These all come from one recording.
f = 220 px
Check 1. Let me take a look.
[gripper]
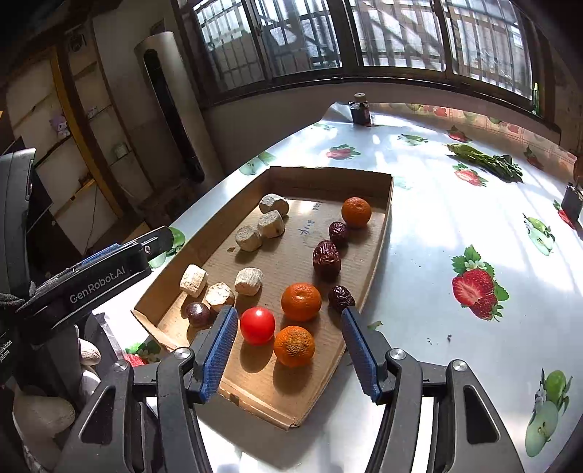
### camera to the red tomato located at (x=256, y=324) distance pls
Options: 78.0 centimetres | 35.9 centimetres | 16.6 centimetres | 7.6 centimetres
16.6 centimetres

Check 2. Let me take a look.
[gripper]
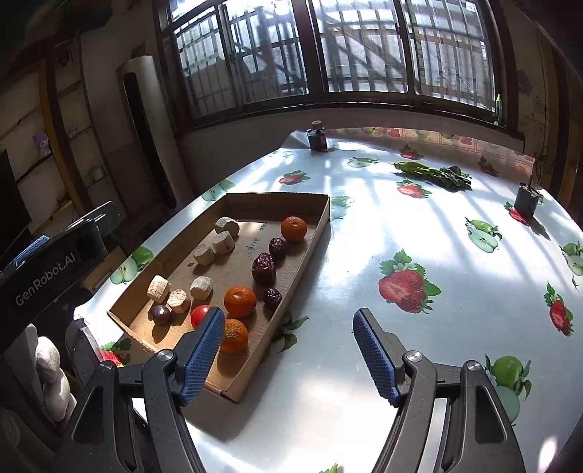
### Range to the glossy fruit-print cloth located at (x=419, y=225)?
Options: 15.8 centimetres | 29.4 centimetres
29.4 centimetres

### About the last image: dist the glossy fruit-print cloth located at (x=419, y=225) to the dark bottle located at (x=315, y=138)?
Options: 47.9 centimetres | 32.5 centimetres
47.9 centimetres

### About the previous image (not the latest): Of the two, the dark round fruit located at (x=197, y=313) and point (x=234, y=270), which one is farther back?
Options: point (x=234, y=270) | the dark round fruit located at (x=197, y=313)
point (x=234, y=270)

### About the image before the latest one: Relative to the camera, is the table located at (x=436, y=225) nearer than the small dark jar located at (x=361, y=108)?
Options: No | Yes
Yes

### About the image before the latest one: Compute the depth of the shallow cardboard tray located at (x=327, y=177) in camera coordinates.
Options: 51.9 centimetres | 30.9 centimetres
30.9 centimetres

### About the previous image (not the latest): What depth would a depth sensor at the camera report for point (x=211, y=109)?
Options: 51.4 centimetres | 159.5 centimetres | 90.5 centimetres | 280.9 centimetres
159.5 centimetres

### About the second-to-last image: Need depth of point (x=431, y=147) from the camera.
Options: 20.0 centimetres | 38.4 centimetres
38.4 centimetres

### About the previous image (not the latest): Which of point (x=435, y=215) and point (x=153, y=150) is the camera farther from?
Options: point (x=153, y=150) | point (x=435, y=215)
point (x=153, y=150)

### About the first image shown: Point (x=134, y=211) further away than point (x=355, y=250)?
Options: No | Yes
Yes

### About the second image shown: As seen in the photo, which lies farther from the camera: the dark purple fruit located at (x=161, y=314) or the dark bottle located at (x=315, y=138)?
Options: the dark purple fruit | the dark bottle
the dark bottle

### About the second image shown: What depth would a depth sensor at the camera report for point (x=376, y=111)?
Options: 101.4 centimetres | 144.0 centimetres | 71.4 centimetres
101.4 centimetres

